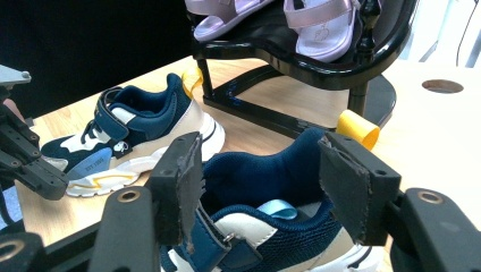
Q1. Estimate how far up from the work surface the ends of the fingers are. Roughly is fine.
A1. 0.13 meters

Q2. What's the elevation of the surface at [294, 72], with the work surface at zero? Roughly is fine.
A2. 0.10 meters

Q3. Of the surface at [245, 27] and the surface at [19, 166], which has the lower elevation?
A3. the surface at [19, 166]

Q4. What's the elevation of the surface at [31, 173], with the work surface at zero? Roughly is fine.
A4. 0.06 meters

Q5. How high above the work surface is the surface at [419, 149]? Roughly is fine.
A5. 0.00 meters

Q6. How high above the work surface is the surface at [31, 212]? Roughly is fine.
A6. 0.00 meters

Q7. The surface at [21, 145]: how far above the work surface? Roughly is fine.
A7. 0.08 meters

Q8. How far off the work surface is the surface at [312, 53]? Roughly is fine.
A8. 0.11 meters

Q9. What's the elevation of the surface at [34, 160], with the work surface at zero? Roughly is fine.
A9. 0.06 meters

